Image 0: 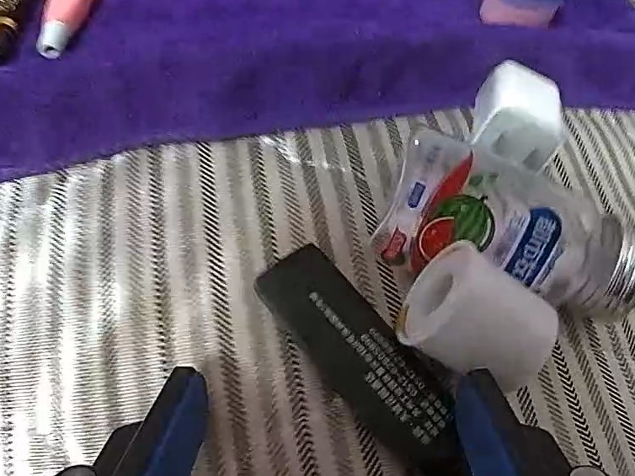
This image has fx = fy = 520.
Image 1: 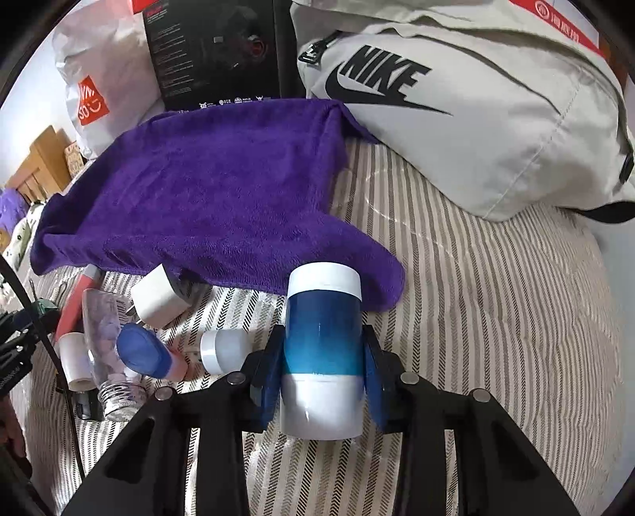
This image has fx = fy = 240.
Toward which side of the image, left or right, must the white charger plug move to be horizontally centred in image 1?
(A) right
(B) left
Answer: A
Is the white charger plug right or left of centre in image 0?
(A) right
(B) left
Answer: A
